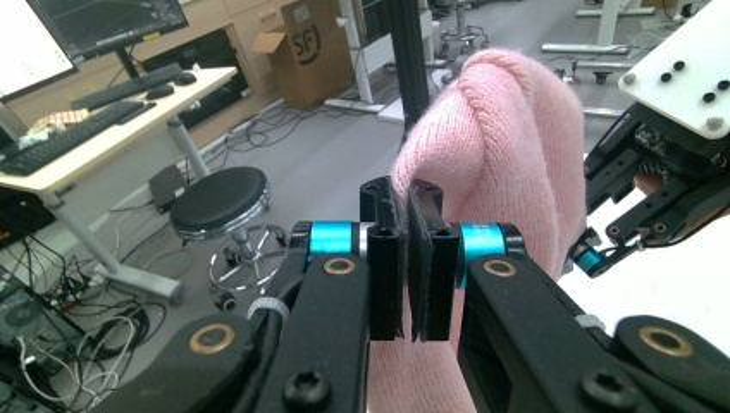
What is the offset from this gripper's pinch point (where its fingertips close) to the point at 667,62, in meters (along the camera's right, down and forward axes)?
(0.140, -0.079, 0.070)

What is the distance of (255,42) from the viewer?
2411mm

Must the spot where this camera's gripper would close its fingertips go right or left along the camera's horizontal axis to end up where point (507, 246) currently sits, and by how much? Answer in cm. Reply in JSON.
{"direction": "right", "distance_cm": 2.3}

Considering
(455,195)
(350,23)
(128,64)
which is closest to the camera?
(455,195)

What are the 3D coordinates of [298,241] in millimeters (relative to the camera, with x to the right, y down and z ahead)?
(-16, 9, 91)

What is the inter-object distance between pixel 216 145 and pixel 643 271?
2446 millimetres

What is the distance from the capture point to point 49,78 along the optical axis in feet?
4.046

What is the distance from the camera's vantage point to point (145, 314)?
143.4cm

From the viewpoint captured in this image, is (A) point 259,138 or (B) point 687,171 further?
(A) point 259,138

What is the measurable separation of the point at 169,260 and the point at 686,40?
182.6 centimetres

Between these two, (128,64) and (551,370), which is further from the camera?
(128,64)

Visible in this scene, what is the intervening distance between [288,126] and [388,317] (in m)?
2.475

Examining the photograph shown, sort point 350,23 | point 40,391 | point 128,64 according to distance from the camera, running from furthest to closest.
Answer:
1. point 350,23
2. point 128,64
3. point 40,391

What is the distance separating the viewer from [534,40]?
258.0 cm

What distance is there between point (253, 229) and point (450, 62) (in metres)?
1.868

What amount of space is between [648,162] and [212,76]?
59.47 inches

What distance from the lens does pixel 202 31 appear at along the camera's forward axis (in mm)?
2306

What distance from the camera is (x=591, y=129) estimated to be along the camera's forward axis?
5.560ft

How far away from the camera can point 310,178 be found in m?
1.899

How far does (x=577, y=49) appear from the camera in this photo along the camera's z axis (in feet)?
7.551

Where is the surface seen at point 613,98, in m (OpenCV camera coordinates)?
(1.228, -0.532, 1.833)

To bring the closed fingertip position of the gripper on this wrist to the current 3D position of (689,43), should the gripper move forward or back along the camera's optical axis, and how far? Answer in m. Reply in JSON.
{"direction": "forward", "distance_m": 0.065}

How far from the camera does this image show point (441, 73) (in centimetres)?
243.4

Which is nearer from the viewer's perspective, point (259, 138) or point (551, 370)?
point (551, 370)

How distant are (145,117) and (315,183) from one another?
0.807m

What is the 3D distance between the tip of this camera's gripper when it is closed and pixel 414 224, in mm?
20

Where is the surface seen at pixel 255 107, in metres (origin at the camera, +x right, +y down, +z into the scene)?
(-0.795, -0.719, 2.709)
